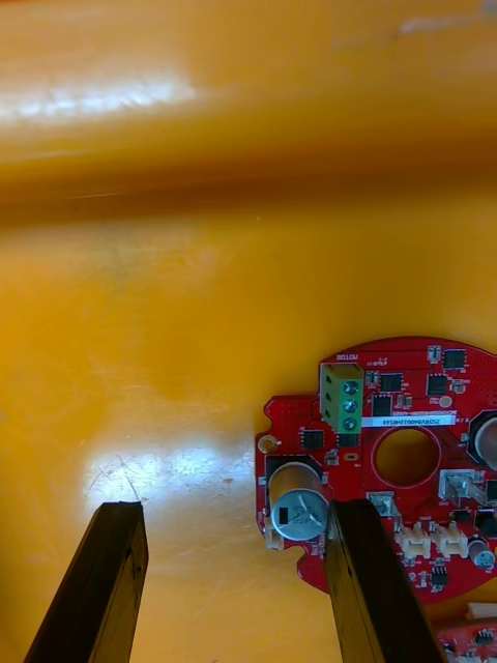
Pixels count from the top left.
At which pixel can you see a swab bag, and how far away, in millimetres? not in the image
Compute the norm of the vector from the point at column 304, row 137 to the point at column 449, row 291. 58 millimetres
Give a pixel on a circuit board, and its distance along the optical axis in millimetres. column 435, row 407, 121 millimetres
